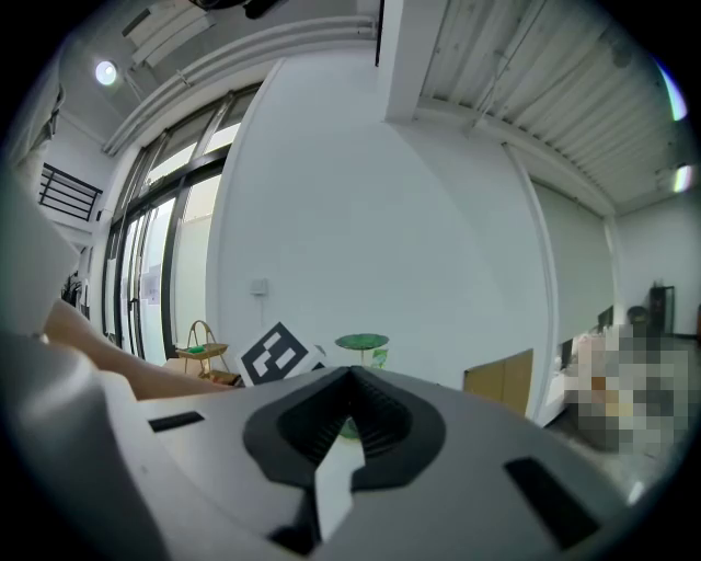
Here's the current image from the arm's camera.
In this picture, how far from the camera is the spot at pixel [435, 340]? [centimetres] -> The spot at pixel [435, 340] sits about 77.0 cm away.
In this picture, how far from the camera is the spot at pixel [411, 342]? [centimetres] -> The spot at pixel [411, 342] sits about 77.1 cm away.
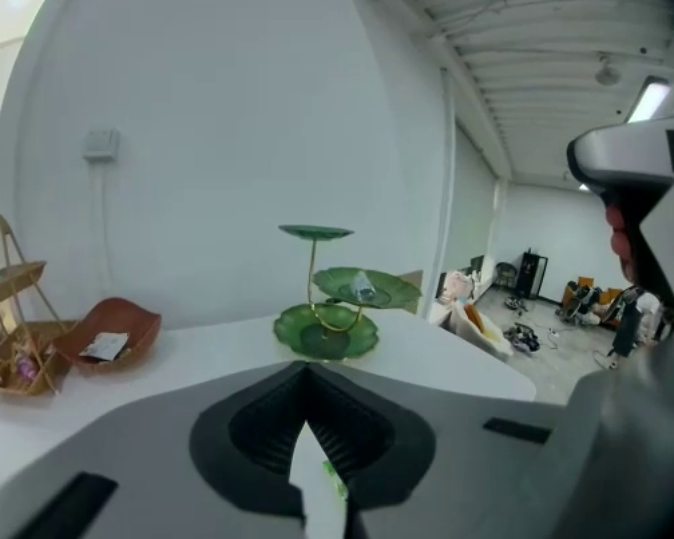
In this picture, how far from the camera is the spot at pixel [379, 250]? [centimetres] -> The spot at pixel [379, 250] sits about 107.7 cm away.
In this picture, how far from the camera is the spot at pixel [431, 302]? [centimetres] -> The spot at pixel [431, 302] sits about 172.8 cm away.
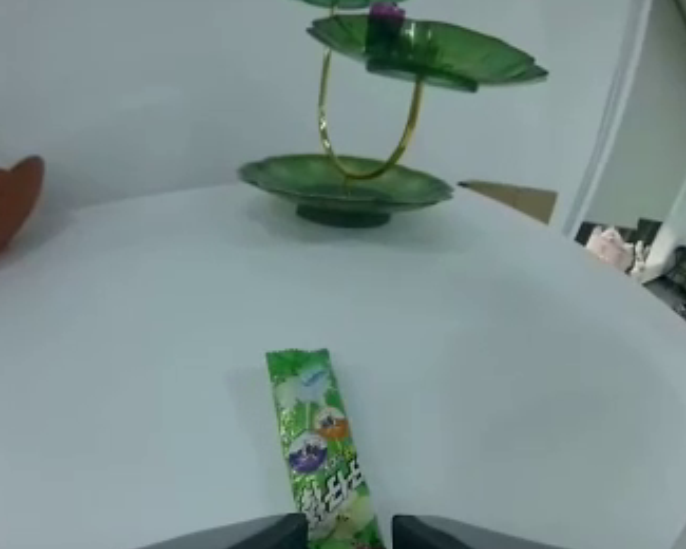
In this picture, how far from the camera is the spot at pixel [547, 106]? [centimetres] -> The spot at pixel [547, 106] sits about 95.8 cm away.
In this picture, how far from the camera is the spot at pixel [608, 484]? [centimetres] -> The spot at pixel [608, 484] sits about 10.6 cm away.
